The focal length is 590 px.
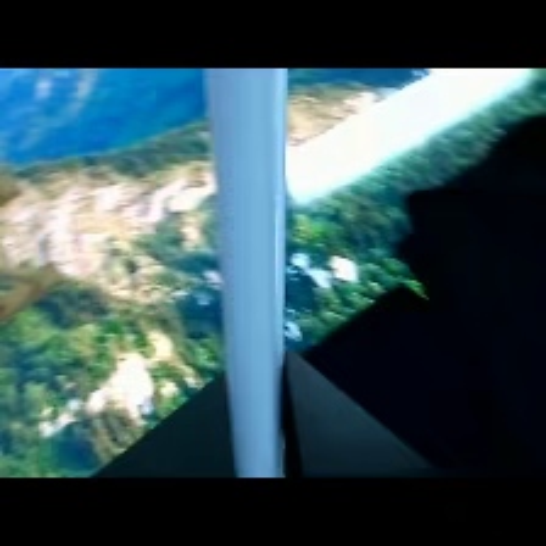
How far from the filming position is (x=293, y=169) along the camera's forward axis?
1.620 ft

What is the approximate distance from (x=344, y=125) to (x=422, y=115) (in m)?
0.064

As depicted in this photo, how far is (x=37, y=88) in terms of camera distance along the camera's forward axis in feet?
1.777

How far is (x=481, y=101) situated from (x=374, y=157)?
98mm

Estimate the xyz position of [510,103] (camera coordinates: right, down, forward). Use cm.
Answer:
(20.8, -14.6, 47.6)

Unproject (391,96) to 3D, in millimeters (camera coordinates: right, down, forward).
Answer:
(115, -157, 493)

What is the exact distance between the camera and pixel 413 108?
488mm

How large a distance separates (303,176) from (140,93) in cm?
16.8

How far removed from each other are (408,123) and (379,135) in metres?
0.026

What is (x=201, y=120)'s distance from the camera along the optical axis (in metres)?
0.513

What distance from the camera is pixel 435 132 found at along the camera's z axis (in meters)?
0.482

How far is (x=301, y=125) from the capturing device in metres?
0.499

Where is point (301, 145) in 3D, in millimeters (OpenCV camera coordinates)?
(39, -117, 496)

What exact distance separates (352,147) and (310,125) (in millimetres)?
40

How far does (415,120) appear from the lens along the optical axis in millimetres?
486

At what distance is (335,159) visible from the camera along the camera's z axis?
1.610ft

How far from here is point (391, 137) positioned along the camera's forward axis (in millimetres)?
487
